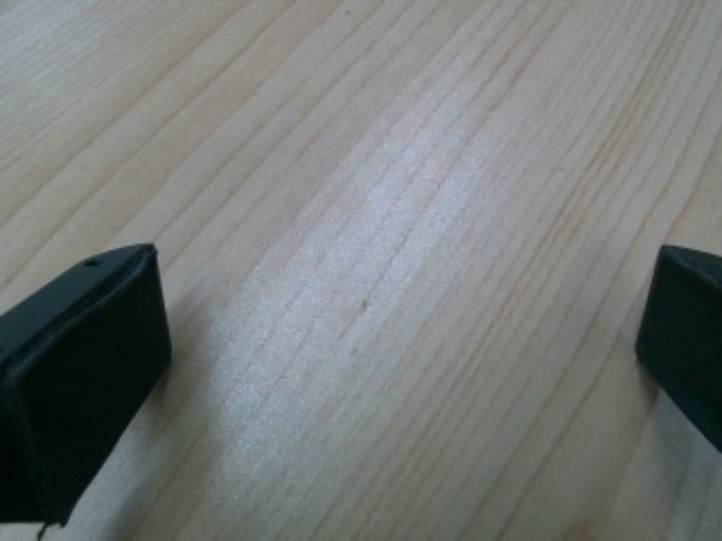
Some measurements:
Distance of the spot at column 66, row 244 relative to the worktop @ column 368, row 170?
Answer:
They're about 7.0 centimeters apart.
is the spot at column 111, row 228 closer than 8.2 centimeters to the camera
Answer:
no
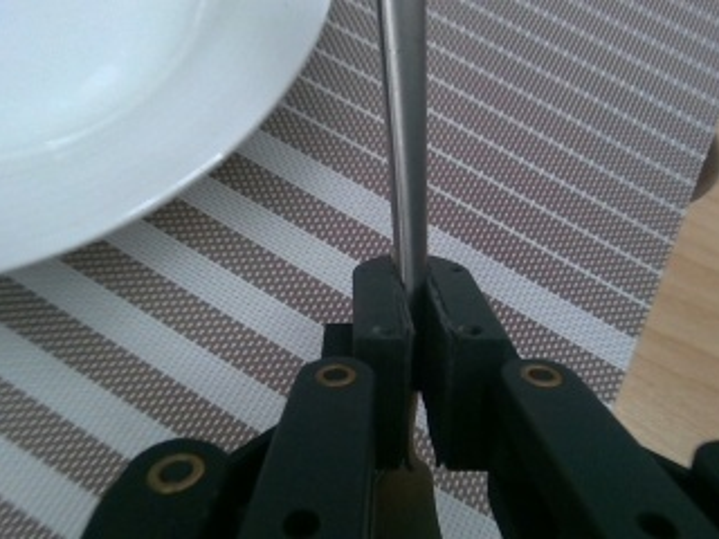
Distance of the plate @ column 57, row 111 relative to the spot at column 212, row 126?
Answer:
They're about 6.5 centimeters apart.
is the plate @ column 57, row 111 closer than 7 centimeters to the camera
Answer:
no
